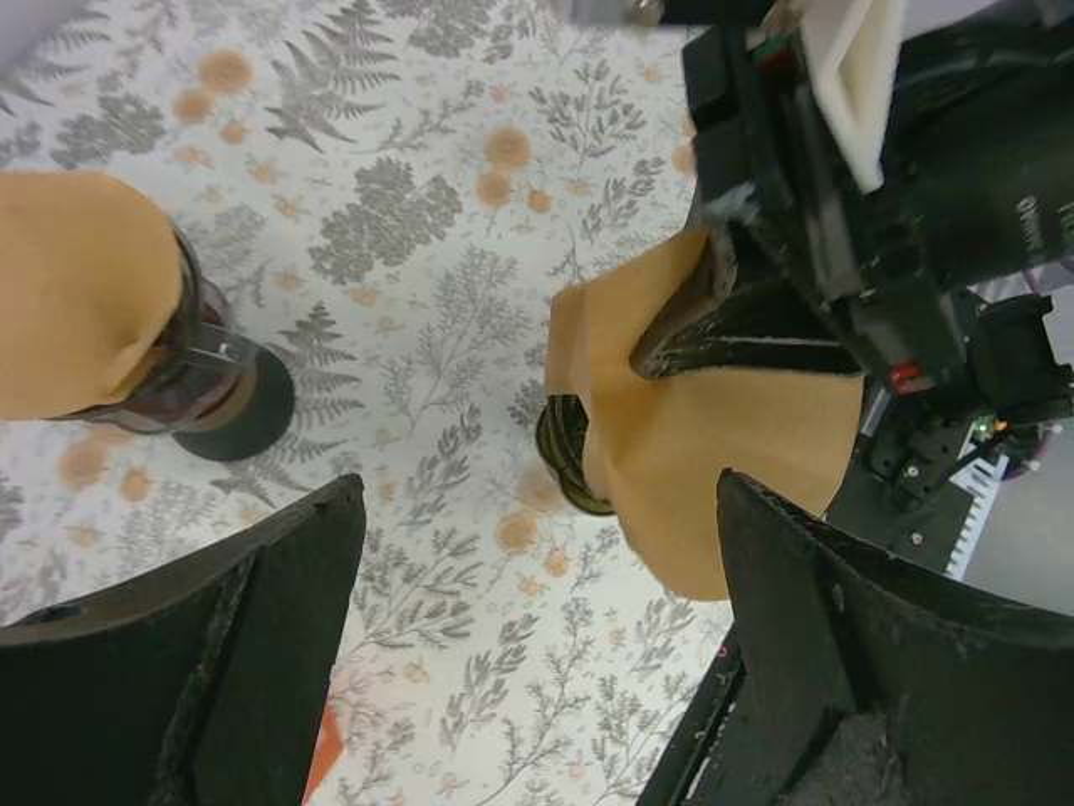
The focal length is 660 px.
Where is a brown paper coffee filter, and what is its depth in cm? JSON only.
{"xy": [91, 281], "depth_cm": 31.7}
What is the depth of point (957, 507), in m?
0.546
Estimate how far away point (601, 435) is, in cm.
22.5
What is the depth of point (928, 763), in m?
0.069
